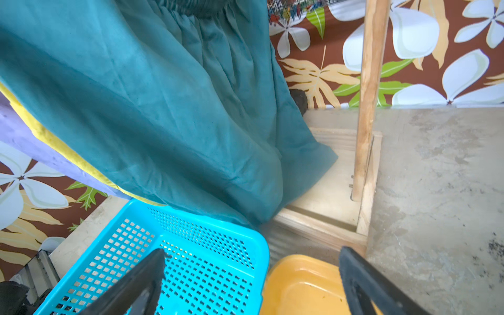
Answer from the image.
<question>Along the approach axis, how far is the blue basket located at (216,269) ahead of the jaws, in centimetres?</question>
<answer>15.1</answer>
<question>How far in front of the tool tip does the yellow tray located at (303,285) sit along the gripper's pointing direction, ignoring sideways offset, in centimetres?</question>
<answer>10.0</answer>
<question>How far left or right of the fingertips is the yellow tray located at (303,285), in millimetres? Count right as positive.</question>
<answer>80</answer>
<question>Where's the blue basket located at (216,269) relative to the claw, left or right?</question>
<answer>left</answer>
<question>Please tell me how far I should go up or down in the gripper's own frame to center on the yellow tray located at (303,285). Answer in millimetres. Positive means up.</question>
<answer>-201</answer>
